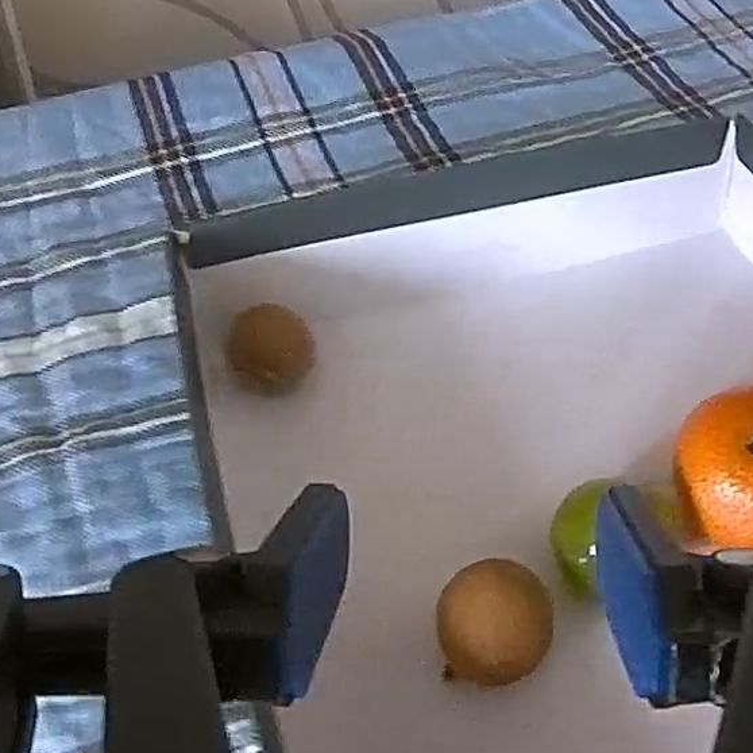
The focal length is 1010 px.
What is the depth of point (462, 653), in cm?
18.7
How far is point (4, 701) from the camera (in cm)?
7.6
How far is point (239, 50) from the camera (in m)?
0.527
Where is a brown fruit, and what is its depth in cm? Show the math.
Position in the image: (494, 606)
Edges: (436, 622), (552, 622)
Span in the image = 552 - 436 = 116 px
True span ~ 2.3 cm
Depth = focal length * true span / span in the image = 1010 * 2.3 / 116 = 20.0 cm
